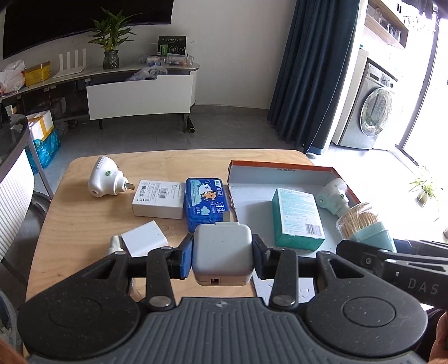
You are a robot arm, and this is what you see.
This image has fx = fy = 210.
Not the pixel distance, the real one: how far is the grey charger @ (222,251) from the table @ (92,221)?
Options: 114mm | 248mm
248mm
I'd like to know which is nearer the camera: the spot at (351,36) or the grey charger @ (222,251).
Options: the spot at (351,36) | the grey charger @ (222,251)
the grey charger @ (222,251)
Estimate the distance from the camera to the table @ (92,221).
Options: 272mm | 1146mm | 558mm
272mm
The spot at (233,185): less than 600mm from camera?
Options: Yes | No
Yes
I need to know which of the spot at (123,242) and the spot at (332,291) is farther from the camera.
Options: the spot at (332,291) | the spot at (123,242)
the spot at (123,242)
